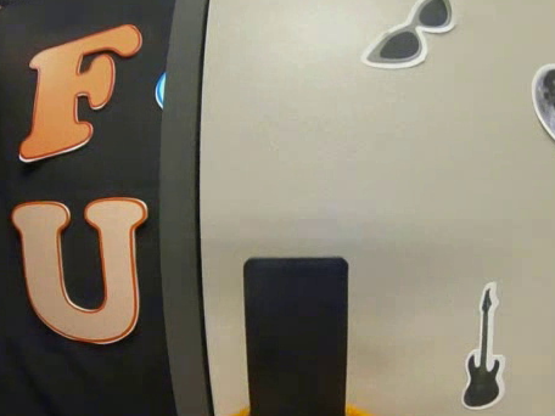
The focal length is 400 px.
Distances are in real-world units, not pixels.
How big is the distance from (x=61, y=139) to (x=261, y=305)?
756 millimetres

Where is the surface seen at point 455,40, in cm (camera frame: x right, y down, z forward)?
(7.5, -8.5, 14.5)

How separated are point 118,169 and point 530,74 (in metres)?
0.68

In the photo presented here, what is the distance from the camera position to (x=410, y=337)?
0.14 metres

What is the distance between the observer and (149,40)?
27.85 inches

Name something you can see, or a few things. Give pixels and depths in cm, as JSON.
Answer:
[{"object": "pale grey shoe cabinet door", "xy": [474, 191], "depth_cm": 13.9}]

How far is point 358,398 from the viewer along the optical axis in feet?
0.46

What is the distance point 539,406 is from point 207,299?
0.16m

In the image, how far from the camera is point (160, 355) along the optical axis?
2.189ft

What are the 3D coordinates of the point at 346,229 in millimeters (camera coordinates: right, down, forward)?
(25, 9, 145)

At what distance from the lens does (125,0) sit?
0.72 meters

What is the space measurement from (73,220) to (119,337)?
26.9 centimetres

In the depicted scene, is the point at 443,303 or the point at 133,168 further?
the point at 133,168

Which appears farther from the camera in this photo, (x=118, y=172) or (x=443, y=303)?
(x=118, y=172)

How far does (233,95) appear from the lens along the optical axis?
0.16 m

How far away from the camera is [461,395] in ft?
0.44

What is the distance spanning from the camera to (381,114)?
150mm
